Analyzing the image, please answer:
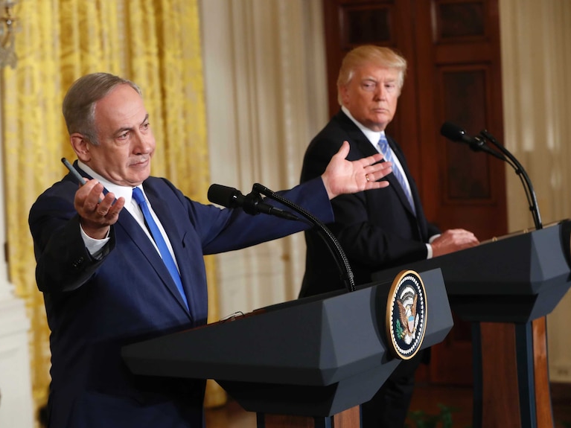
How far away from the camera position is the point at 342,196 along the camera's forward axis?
717 centimetres

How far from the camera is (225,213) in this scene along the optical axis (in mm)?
5387

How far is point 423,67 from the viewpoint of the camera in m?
13.3

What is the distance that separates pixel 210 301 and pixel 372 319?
8.62 metres

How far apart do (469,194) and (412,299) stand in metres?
9.07

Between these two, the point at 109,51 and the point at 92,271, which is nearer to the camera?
the point at 92,271

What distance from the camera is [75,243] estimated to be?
3859 millimetres

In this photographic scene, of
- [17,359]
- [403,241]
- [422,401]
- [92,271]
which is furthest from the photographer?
[422,401]

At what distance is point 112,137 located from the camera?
451 centimetres

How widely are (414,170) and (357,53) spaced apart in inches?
232

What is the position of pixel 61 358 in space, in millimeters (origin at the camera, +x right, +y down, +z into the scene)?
(-541, 349, 4486)

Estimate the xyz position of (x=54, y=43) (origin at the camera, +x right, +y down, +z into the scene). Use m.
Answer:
(-1.22, -0.90, 9.81)

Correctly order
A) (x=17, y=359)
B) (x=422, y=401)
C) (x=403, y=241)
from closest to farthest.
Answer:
(x=403, y=241) → (x=17, y=359) → (x=422, y=401)

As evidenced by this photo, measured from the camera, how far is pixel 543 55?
12.5 metres

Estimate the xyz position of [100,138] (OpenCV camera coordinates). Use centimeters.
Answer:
(-45, -18, 452)

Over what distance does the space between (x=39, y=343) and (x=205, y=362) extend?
5714mm

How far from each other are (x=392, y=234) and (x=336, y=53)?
272 inches

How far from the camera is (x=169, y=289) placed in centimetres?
455

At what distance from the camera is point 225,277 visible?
1288 cm

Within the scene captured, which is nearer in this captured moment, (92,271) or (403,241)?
(92,271)

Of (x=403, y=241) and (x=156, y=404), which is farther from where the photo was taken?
(x=403, y=241)

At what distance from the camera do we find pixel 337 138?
7.40 meters

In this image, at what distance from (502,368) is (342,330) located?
2488 mm
